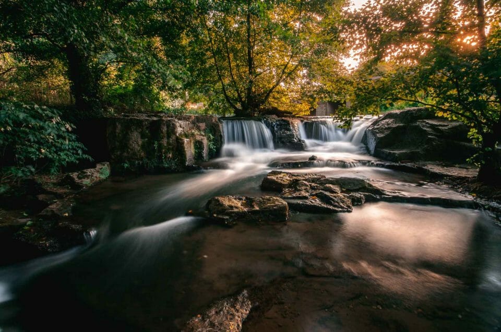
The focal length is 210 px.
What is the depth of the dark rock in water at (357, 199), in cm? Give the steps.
Edge pixels: (348, 196), (365, 196)
Physical size ≈ 32.4 cm
Apparent size = 365 − 348 = 17 px
Depth = focal length × physical size / apparent size = 210 × 32.4 / 17 = 400.2 cm
